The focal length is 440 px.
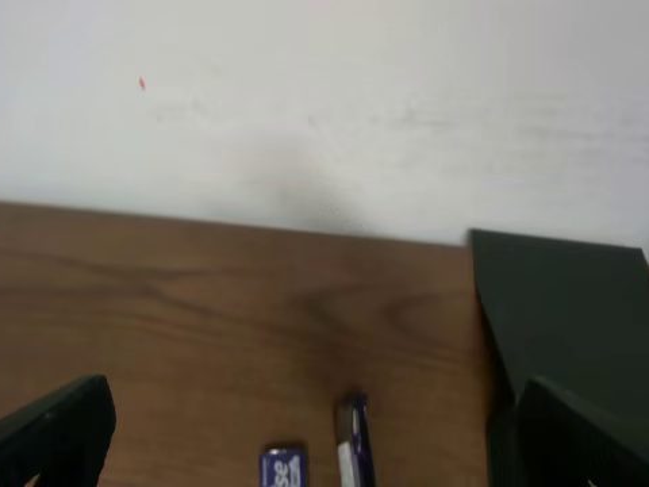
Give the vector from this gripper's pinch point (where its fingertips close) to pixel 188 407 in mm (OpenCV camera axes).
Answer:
(-125, 122, 316)

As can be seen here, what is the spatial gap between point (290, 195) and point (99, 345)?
27.0 cm

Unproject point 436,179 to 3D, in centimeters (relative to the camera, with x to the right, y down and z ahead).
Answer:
(12.5, -7.3, 50.0)

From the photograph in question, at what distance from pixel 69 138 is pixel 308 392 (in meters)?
0.404

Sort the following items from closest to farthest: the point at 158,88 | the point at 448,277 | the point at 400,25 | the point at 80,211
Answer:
the point at 400,25
the point at 158,88
the point at 448,277
the point at 80,211

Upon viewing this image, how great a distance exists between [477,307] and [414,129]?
20.4 centimetres

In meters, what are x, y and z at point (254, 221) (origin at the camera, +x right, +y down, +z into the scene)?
(-0.093, -0.030, 0.582)

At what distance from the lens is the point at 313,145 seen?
48.3 cm

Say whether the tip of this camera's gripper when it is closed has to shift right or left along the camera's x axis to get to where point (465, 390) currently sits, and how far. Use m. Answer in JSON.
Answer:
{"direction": "right", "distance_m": 0.140}

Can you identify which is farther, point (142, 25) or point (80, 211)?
point (80, 211)

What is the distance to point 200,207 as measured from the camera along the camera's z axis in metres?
0.573

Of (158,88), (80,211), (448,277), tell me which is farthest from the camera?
(80,211)

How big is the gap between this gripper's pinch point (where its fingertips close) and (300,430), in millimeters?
335

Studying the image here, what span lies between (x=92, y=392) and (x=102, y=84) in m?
0.454

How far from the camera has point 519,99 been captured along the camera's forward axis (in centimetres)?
41.9

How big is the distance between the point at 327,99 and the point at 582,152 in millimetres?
266

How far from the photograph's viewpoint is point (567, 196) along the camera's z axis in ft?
1.639

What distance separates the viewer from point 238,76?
1.407 feet

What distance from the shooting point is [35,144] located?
0.521 metres

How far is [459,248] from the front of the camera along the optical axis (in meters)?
0.535

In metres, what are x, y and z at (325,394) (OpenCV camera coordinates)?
(0.000, 0.145, 0.421)

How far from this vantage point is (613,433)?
69 millimetres

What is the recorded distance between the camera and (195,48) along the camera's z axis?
412mm

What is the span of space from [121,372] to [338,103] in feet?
1.137

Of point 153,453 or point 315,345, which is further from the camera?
point 315,345

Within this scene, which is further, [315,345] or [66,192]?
[66,192]

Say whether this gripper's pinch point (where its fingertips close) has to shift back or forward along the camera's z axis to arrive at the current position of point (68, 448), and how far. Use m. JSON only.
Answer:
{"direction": "back", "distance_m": 0.017}
